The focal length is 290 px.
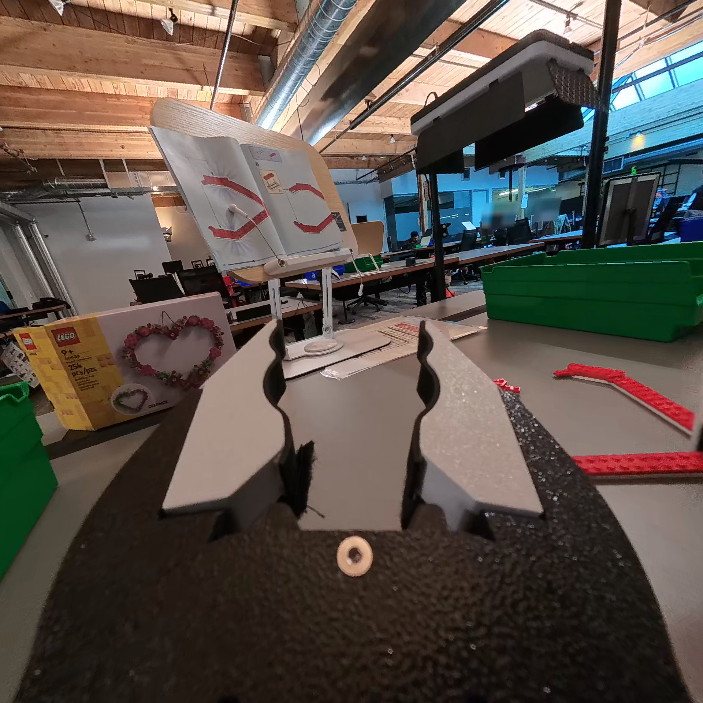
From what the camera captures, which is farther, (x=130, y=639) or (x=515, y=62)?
(x=515, y=62)

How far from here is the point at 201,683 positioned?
38mm

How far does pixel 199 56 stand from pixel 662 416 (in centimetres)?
517.0

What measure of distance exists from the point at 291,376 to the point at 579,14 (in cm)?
653.4

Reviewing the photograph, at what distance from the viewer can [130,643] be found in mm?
41

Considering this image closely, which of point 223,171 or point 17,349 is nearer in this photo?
point 223,171

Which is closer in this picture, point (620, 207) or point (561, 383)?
point (561, 383)

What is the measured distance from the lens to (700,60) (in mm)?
4680

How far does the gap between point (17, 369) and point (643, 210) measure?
518.2 cm

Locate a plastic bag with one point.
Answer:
[403,342]

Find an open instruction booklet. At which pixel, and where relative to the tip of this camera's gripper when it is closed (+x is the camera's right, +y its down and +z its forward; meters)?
[259, 197], offset (-0.131, -0.202, 0.265)

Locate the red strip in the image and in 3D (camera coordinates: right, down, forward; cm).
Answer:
(639,464), at (19.2, 7.6, 19.7)

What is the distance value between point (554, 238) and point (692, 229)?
261.3 centimetres

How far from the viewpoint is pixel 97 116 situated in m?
3.978

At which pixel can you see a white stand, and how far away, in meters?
(323,342), 0.571 meters

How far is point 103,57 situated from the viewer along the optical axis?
10.102 feet

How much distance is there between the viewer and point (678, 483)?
188mm

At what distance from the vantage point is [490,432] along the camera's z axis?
7.7 cm

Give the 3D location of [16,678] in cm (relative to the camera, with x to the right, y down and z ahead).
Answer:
(-16.2, 15.8, 14.2)

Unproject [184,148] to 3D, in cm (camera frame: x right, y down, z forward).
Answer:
(-19.8, -24.1, 35.1)

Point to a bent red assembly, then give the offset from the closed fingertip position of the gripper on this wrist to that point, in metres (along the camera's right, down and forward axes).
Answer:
(647, 394), offset (0.270, 0.054, 0.116)

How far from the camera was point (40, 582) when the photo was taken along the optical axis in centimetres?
18.9
